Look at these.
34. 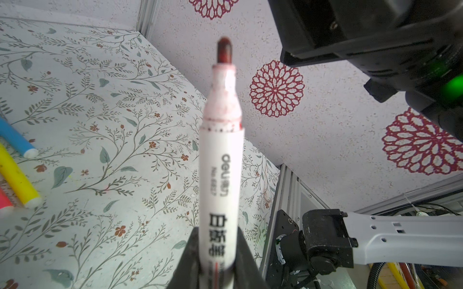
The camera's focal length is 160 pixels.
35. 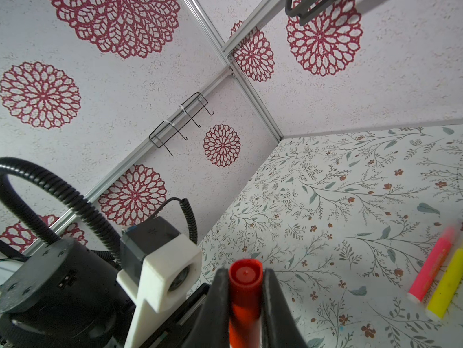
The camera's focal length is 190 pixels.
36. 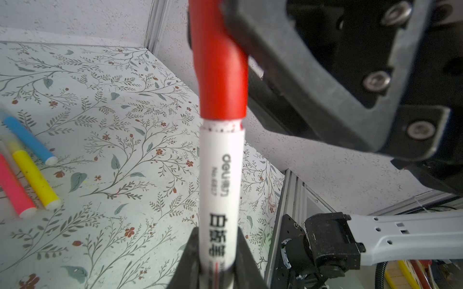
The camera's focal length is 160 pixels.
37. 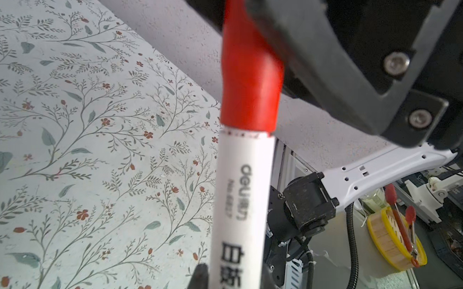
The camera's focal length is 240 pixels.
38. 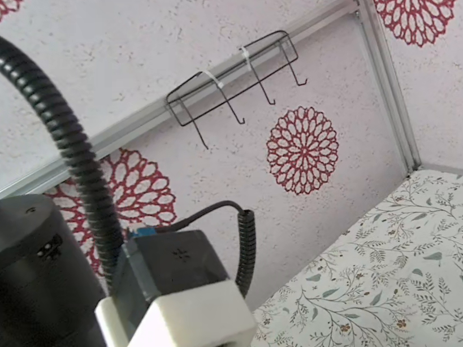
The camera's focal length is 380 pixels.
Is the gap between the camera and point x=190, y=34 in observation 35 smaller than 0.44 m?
no
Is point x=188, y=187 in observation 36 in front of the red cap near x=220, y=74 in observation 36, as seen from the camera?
no
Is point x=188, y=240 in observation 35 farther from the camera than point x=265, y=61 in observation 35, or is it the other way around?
point x=265, y=61 in observation 35
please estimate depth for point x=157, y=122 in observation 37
roughly 0.493 m
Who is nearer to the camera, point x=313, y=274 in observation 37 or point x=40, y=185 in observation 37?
point x=40, y=185 in observation 37
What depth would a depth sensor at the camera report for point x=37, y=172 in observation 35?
roughly 0.129 m
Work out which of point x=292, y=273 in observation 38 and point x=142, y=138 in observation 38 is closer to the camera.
point x=142, y=138 in observation 38
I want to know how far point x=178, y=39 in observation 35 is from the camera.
roughly 0.722 m
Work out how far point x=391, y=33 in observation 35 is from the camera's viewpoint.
roughly 0.384 m
